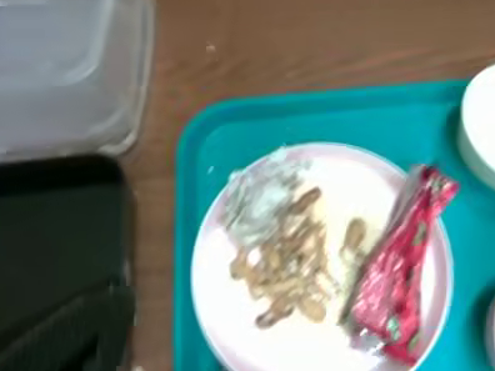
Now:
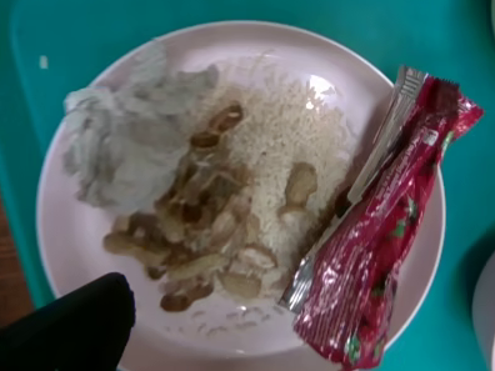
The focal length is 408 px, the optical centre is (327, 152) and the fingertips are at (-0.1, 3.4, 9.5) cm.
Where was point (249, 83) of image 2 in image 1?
[325, 178]
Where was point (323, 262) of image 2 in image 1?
[369, 268]
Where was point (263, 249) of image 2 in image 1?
[330, 277]
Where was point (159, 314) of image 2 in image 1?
[253, 330]
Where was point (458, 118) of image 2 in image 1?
[444, 186]
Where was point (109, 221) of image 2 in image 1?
[234, 253]
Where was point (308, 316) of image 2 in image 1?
[362, 305]
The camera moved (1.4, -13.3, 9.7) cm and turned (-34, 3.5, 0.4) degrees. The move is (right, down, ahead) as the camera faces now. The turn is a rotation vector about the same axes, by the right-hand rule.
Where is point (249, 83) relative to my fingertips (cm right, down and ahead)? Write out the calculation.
Match in image 1: (325, 178)
Lens distortion: small
Corrected for the turn = (325, 178) rotated by (34, -3.5, -0.4) degrees = (296, -87)
Shift in y = -87 - 83 = -170 px
Pixels from centre = -87 - 152 = -239 px
Depth = (focal length * move down - pixels from centre * move ahead) / shift = (408 * (-13.3) - (-239) * 9.7) / (-170) = (-5426.4 - (-2318.3)) / (-170) = -3108.1 / (-170) = 18.3 cm
Right of the camera = (x - centre x) * depth / focal length = (249 - 327) * 18.3 / 408 = -3.5 cm
Down from the camera = (y - centre y) * depth / focal length = (83 - 152) * 18.3 / 408 = -3.1 cm
From the fingertips = (right, down, depth) - fingertips = (-3.5, -3.1, 18.3) - (-0.1, 3.4, 9.5) = (-3.4, -6.5, 8.8) cm
Is that point where the fingertips would close? no
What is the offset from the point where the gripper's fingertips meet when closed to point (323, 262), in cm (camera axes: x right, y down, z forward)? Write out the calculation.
Match in image 1: (369, 268)
Lens distortion: small
Corrected for the turn = (369, 268) rotated by (34, -3.5, -0.4) degrees = (343, 18)
Shift in y = 18 - 262 = -244 px
Pixels from centre = 18 - 152 = -134 px
Depth = (focal length * move down - pixels from centre * move ahead) / shift = (408 * (-13.3) - (-134) * 9.7) / (-244) = (-5426.4 - (-1299.8)) / (-244) = -4126.6 / (-244) = 16.9 cm
Right of the camera = (x - centre x) * depth / focal length = (323 - 327) * 16.9 / 408 = -0.2 cm
Down from the camera = (y - centre y) * depth / focal length = (262 - 152) * 16.9 / 408 = 4.6 cm
From the fingertips = (right, down, depth) - fingertips = (-0.2, 4.6, 16.9) - (-0.1, 3.4, 9.5) = (-0.1, 1.2, 7.4) cm
Is that point where the fingertips would close? no
